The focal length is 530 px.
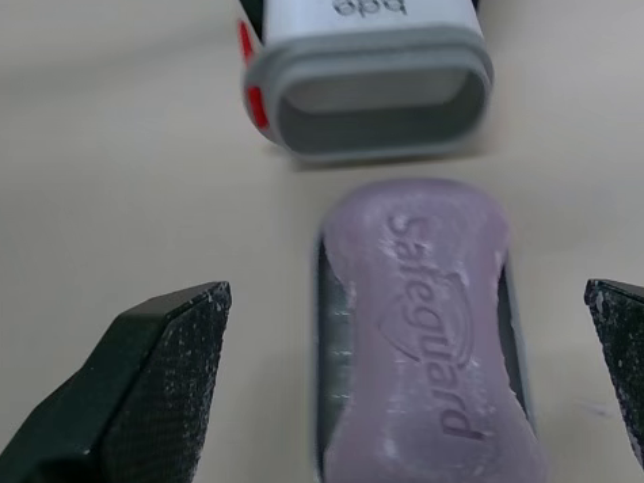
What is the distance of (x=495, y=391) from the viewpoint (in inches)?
4.12

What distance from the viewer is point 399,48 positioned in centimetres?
14.2

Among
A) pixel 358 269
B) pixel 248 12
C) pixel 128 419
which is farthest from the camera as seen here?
pixel 248 12

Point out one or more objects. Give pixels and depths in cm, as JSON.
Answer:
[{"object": "dark grey tray", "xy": [327, 342], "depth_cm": 13.6}]

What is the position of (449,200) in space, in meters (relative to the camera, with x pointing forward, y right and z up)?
(0.129, 0.031, 0.010)

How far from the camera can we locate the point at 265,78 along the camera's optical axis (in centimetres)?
14.8

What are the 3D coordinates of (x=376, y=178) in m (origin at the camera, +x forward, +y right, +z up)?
(0.170, 0.018, 0.020)

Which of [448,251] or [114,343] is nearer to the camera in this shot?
[114,343]

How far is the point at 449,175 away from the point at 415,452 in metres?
0.10

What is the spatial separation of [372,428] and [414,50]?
9.8cm

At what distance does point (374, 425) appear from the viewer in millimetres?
103

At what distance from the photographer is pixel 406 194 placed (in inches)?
5.13

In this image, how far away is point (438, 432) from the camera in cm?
10.0

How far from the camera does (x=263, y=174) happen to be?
174 mm

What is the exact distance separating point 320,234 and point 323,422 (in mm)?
52

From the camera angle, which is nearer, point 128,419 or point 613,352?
point 128,419

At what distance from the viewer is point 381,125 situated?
0.16 meters
